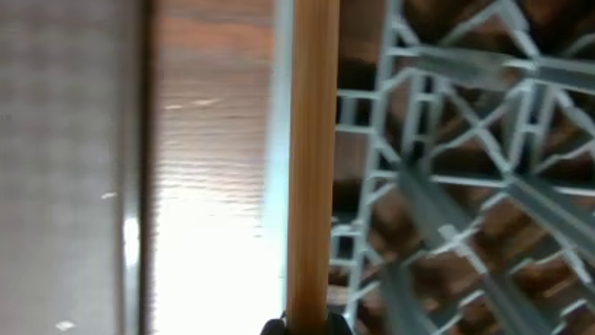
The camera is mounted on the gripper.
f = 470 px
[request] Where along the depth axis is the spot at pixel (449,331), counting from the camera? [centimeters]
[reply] About 25.6cm from the camera.
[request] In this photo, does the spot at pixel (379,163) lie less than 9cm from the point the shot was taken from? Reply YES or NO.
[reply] NO
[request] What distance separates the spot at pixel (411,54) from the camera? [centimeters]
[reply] It's about 20.6cm away.
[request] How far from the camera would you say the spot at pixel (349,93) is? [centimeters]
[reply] Estimated at 21.1cm.
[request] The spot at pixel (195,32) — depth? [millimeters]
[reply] It's 222mm away.
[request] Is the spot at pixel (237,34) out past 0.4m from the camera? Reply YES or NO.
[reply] NO
